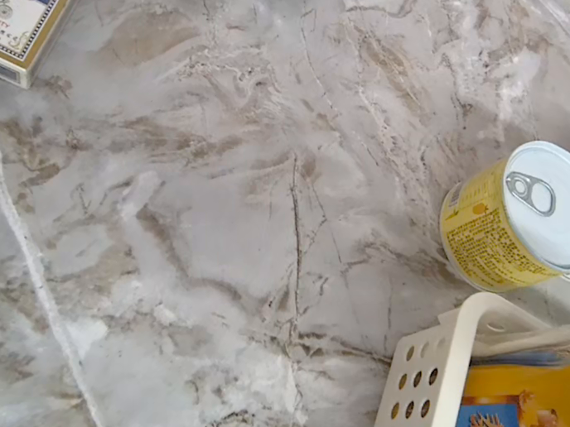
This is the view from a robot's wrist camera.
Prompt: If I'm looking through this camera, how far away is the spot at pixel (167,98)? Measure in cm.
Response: 32.0 cm

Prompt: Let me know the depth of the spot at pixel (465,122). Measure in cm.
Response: 39.7 cm

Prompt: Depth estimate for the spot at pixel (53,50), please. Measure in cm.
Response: 30.4 cm

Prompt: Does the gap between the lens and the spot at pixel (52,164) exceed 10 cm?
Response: yep

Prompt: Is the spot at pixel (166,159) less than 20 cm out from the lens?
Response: nope

